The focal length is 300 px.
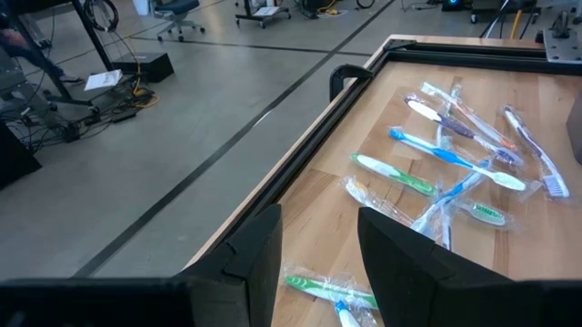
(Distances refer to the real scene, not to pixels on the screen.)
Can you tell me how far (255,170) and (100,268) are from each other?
0.900 metres

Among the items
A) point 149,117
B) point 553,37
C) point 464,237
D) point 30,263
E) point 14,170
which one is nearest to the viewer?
point 464,237

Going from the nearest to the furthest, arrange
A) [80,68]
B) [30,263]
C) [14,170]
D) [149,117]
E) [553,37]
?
[553,37], [30,263], [14,170], [149,117], [80,68]

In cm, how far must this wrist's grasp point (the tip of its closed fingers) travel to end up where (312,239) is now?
21.3

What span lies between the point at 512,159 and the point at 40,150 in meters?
2.913

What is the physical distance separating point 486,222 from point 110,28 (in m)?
2.980

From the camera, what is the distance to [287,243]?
0.314 metres

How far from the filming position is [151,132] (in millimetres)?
2241

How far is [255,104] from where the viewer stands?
2.367 m

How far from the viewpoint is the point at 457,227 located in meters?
0.302

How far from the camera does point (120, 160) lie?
2.003 m

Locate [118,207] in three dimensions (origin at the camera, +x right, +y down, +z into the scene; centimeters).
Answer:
(-98.6, 23.3, 164.8)

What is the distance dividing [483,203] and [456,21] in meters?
3.733

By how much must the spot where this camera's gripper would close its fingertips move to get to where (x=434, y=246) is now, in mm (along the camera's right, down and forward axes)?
(25, 1, -37)

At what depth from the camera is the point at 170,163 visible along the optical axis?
1904 millimetres

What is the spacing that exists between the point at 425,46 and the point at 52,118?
8.848 ft

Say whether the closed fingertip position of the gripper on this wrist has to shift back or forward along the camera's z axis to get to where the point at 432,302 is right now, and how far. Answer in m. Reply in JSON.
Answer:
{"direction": "back", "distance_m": 0.050}

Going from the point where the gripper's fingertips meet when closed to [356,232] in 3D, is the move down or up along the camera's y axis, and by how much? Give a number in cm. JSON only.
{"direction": "down", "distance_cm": 5.2}

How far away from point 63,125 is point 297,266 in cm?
275.5

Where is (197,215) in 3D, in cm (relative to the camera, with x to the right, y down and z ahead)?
(-49.7, 25.7, 152.6)

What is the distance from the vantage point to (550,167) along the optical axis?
1.110 feet

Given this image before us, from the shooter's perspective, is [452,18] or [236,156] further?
[452,18]

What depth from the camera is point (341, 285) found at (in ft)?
0.880

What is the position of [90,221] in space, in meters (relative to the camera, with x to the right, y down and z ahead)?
(-1.111, 0.300, 1.595)

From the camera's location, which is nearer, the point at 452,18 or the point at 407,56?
the point at 407,56

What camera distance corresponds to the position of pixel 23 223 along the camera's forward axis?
5.382ft

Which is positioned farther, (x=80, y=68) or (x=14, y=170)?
(x=80, y=68)
